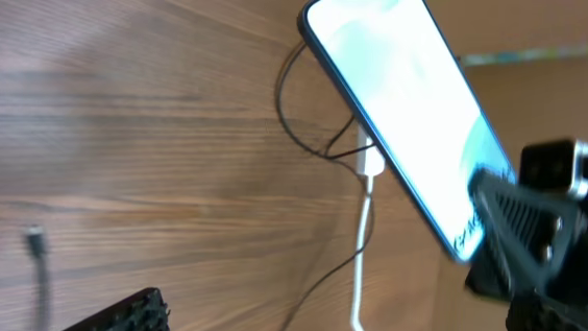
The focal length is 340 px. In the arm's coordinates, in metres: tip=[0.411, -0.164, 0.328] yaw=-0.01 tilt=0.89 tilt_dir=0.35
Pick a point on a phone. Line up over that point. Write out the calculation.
Phone: pixel (374, 40)
Where the gripper would land: (57, 179)
Offset right in the picture ≈ 0.076 m
Offset up in the picture ≈ 0.092 m
Picture right, in the arm's axes = (cos(yaw), sin(yaw)) = (cos(-0.01), sin(-0.01)) = (1.000, -0.010)
Picture up, in the arm's axes = (-sin(yaw), cos(yaw)) = (0.010, 1.000)
Move = offset right × picture right + offset up × picture up = 0.076 × (1.000, -0.010) + 0.092 × (0.010, 1.000) = (0.077, 0.091) m
Goal = tip + move = (0.411, -0.164) + (0.077, 0.091) = (0.488, -0.073) m
Distance to move = √(0.077² + 0.091²) = 0.119 m
Lined up before the move (within 0.02 m)? 0.119 ≥ 0.02, so no
